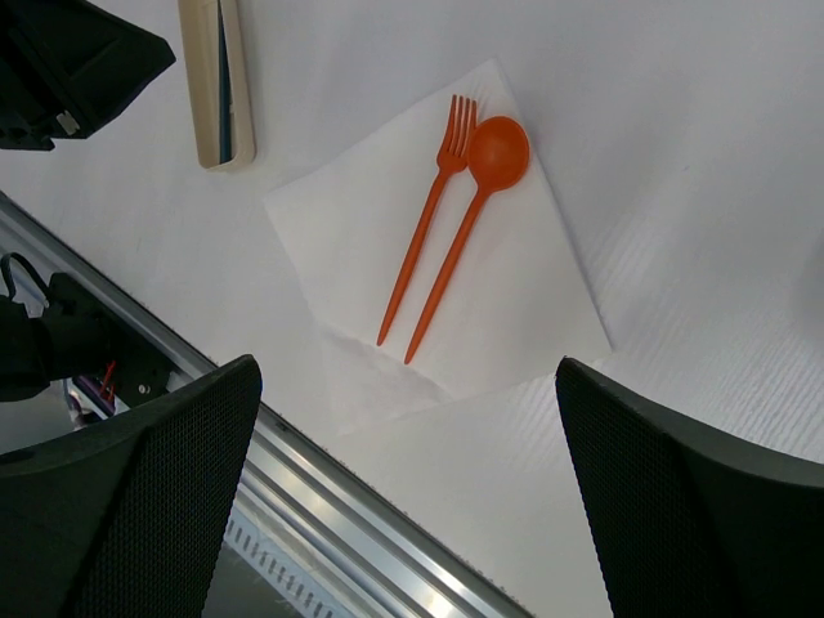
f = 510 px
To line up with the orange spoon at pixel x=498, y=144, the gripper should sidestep right.
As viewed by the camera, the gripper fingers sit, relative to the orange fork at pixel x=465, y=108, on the left.
